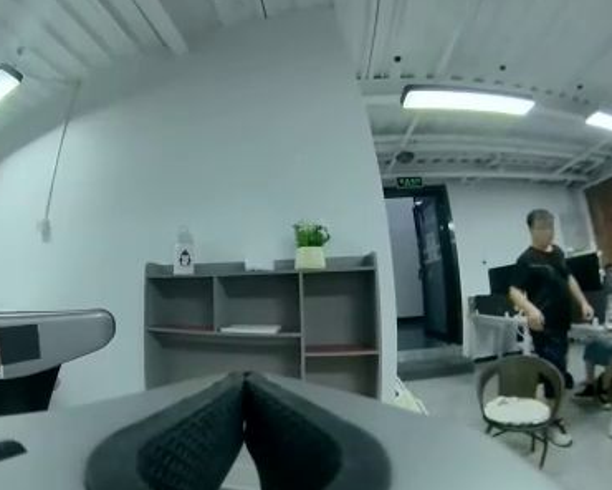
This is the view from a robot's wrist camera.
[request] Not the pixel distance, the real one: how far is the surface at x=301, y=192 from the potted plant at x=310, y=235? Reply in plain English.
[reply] It comes to 256 millimeters.
